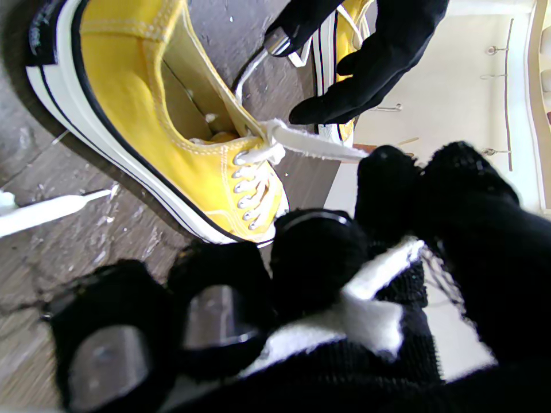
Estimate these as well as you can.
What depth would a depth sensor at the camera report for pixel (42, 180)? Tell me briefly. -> From where the picture was taken, pixel (42, 180) is about 5.7 inches away.
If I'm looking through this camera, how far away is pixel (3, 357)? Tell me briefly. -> Pixel (3, 357) sits 5.8 inches from the camera.
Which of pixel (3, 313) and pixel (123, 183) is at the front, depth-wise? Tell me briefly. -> From the camera's viewpoint, the closer of pixel (3, 313) and pixel (123, 183) is pixel (3, 313).
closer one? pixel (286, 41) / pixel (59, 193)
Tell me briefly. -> Between pixel (286, 41) and pixel (59, 193), the one more in the foreground is pixel (59, 193).
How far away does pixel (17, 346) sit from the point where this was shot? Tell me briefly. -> The z-distance from the camera to pixel (17, 346) is 6.0 inches.
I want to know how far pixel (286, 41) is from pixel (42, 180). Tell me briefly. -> The segment joining pixel (286, 41) and pixel (42, 180) has a length of 6.0 inches.
